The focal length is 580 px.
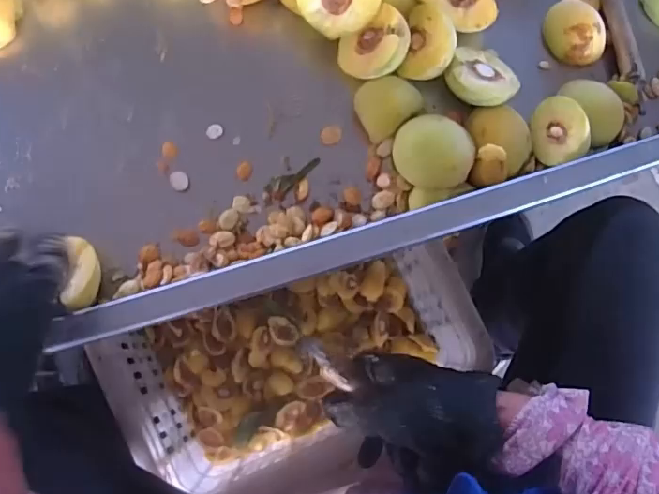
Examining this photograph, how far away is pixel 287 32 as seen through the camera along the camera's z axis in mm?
467

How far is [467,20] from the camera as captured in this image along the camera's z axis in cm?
42.6

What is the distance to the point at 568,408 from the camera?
13.80 inches

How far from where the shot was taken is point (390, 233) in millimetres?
381

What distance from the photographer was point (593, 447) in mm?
330

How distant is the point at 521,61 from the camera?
0.457 m

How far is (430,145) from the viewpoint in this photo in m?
0.395

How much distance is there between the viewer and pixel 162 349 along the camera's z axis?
2.247ft

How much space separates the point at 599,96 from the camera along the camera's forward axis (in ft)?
1.374
